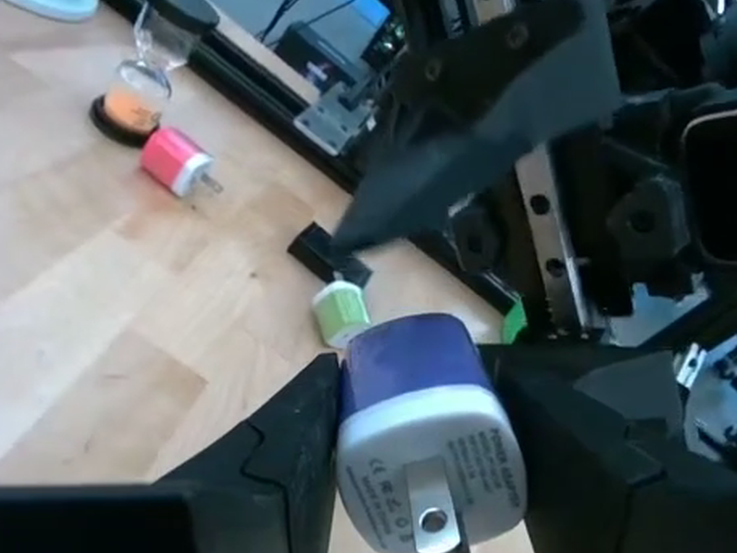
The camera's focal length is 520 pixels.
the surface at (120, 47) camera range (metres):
0.42
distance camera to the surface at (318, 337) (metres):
0.34
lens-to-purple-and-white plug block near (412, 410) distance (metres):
0.08
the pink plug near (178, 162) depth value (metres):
0.33
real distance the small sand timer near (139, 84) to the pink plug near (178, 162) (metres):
0.06
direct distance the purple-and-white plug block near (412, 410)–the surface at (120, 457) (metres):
0.18
